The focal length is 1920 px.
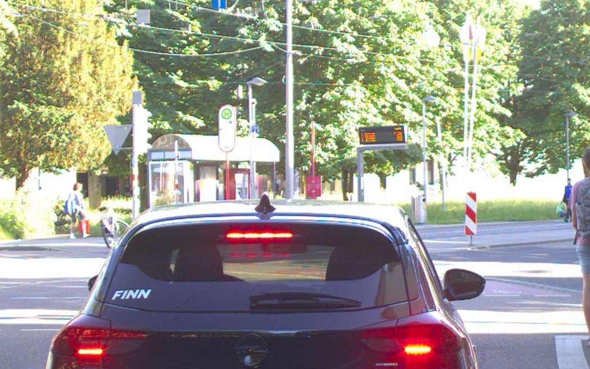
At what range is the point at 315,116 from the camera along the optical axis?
249 ft

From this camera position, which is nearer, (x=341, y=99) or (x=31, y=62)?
(x=31, y=62)

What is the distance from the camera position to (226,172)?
63.0 m

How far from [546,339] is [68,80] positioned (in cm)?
4646

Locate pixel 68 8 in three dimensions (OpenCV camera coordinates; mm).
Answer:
(-7519, -5795, 64278)

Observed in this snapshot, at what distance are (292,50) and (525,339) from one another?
56.5m

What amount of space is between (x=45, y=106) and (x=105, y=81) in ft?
7.24

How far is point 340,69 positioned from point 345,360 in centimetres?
6867

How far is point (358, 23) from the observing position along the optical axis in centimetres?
7333

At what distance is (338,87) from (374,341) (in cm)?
6973

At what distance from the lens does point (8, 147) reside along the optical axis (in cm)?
5629

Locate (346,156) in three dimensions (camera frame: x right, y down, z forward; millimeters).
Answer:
(2025, -1103, 76216)

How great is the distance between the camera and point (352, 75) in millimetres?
75933

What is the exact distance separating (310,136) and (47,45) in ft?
31.2

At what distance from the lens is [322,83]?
75810mm

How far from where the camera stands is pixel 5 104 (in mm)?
55836

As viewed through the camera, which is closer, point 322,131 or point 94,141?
point 94,141

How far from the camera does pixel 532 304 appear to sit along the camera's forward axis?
23644mm

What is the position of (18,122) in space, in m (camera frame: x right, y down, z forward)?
(-7.89, -1.75, 55.35)

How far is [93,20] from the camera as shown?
208 feet

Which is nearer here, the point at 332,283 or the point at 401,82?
the point at 332,283

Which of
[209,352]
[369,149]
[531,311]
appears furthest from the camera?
[369,149]

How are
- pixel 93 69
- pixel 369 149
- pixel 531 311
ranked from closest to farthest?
pixel 531 311 < pixel 93 69 < pixel 369 149
